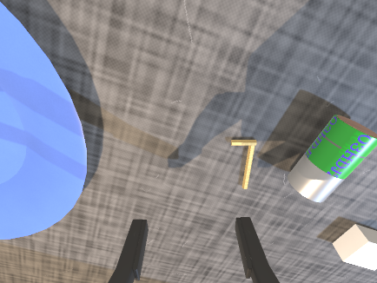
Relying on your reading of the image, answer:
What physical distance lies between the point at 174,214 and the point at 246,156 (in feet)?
0.258

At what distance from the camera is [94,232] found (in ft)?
0.645

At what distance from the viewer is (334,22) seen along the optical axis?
4.27 inches

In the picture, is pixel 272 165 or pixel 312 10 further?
pixel 272 165

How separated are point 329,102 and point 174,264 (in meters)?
0.199

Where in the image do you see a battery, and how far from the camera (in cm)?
(332, 158), 12.4 cm

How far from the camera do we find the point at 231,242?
0.202 meters

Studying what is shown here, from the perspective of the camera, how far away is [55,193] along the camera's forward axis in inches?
6.06

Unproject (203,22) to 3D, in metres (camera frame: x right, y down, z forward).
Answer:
(0.008, -0.061, 0.109)

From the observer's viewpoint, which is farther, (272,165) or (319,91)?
(272,165)

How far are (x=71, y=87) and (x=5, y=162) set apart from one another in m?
0.079

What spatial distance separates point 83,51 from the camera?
0.117 metres

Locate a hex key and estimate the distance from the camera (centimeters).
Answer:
(249, 158), 14.8 centimeters

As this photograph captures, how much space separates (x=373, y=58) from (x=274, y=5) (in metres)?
0.063

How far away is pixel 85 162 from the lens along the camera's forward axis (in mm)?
136

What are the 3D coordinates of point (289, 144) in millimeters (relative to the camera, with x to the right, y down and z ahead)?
(67, 2, 146)

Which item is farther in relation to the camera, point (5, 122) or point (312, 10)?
point (5, 122)

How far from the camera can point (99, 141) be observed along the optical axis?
147 mm

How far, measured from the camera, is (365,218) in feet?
0.599

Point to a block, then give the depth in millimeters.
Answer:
(365, 247), 174 millimeters
